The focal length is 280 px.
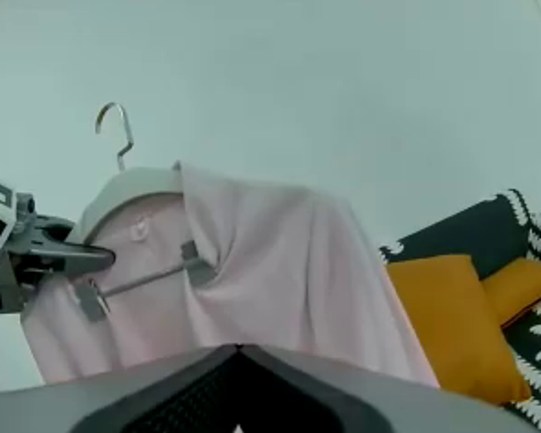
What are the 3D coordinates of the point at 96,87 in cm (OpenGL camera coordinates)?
(-54.7, 40.9, -72.7)

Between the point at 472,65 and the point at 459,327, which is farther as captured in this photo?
the point at 472,65

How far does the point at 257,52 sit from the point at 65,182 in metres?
0.739

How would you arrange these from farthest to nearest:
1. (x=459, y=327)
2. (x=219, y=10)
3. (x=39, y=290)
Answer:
(x=219, y=10), (x=459, y=327), (x=39, y=290)

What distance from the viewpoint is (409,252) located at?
75.8 cm

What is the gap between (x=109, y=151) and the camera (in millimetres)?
759

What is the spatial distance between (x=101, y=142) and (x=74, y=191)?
18.9cm

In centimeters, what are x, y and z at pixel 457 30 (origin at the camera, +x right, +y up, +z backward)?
(63.5, 60.2, -72.7)

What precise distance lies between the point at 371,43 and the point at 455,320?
76.5 cm

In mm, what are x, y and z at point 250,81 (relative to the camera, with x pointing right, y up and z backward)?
(-54, 389, -748)

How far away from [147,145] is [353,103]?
621 mm

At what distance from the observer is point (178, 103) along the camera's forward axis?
0.751 meters

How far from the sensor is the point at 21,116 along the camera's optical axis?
720mm

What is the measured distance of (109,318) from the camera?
0.304m

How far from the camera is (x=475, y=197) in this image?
0.798 m

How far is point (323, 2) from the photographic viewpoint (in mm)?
713

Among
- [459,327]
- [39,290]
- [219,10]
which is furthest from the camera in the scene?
[219,10]

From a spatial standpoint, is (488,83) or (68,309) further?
(488,83)

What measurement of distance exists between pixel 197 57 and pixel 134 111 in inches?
9.79

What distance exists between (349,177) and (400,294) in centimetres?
36.3

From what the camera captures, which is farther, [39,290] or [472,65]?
[472,65]

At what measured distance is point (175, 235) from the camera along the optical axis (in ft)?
0.982

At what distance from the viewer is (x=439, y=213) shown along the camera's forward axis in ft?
2.641
